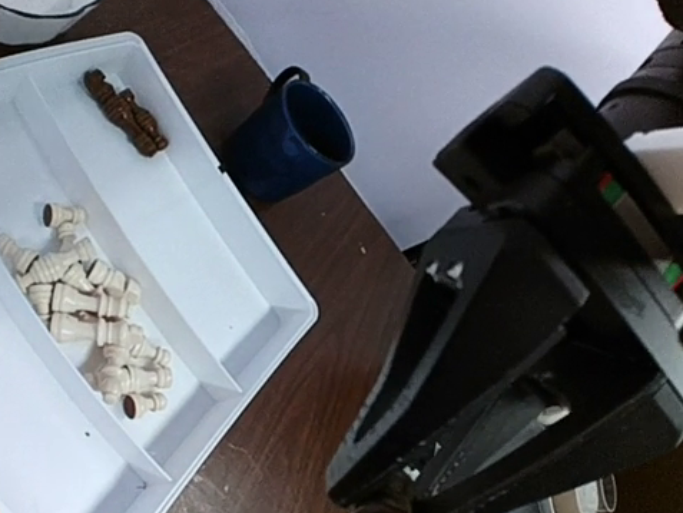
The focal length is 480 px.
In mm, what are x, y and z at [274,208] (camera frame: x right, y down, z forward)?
(-64, -46, 453)

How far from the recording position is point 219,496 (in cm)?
29.0

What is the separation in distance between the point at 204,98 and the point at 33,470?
1.143 feet

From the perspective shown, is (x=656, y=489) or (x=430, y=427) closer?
(x=430, y=427)

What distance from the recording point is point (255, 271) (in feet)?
1.262

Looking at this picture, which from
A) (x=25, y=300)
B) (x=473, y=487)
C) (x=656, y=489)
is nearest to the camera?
(x=473, y=487)

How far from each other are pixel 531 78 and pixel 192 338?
10.29 inches

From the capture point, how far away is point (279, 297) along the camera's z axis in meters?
0.387

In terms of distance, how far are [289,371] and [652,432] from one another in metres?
0.327

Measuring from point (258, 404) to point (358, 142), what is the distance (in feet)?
1.196

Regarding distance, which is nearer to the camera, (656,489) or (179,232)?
(179,232)

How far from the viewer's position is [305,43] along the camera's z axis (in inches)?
21.60

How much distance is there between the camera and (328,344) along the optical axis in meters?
0.438

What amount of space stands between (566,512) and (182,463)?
0.630 metres

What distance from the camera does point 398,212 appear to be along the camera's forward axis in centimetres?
63.8

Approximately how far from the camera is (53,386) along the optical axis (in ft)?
0.771

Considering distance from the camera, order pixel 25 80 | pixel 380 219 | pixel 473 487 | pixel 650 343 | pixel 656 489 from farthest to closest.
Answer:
pixel 656 489
pixel 380 219
pixel 25 80
pixel 473 487
pixel 650 343

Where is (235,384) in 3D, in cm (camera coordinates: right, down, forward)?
(-7.0, 8.2, 30.0)

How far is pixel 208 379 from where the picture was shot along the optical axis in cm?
30.9

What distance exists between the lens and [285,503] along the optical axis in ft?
1.071

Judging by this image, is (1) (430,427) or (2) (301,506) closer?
(1) (430,427)

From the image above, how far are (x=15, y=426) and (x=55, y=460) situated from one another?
2.9cm

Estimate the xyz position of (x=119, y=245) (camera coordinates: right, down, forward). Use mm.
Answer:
(-142, -9, 286)
